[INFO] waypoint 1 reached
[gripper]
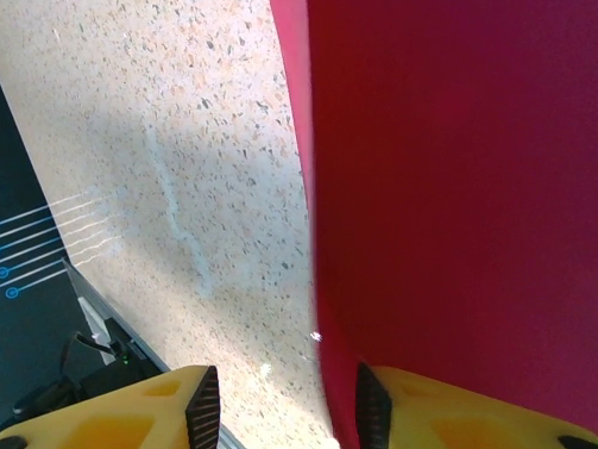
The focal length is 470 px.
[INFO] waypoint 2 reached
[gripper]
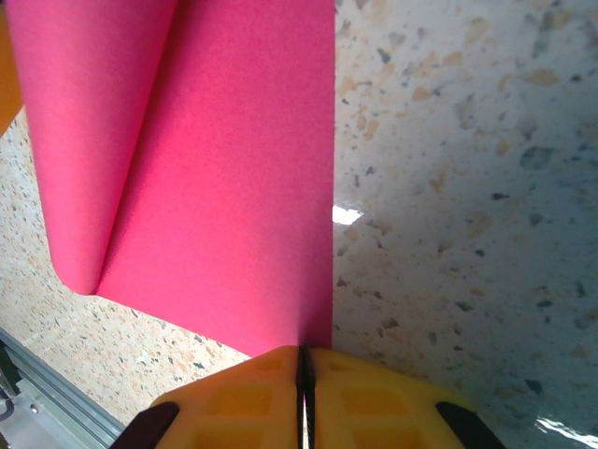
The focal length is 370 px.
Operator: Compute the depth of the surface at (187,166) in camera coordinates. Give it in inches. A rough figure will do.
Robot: 3
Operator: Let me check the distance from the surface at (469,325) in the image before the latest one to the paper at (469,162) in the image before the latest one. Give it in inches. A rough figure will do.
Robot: 2
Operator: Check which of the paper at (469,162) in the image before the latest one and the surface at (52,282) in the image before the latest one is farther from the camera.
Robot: surface at (52,282) in the image before the latest one
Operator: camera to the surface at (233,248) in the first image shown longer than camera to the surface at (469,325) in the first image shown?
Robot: Yes.
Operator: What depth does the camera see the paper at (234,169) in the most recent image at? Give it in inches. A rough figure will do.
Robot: 3
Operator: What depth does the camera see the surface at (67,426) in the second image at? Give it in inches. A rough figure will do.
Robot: 12
